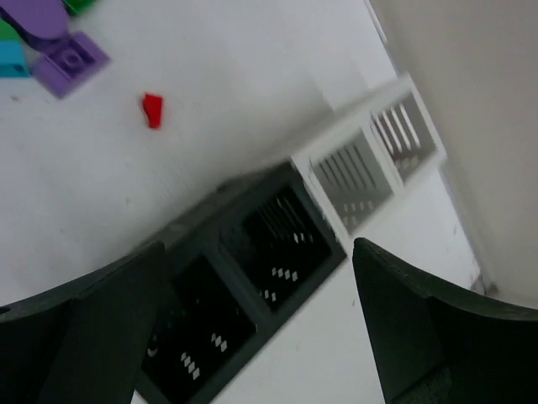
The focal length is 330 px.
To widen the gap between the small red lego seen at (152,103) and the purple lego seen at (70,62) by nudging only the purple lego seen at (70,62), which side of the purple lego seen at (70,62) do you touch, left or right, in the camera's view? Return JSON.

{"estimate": "right"}

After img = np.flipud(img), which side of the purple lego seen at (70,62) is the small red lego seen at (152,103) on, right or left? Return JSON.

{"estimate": "right"}

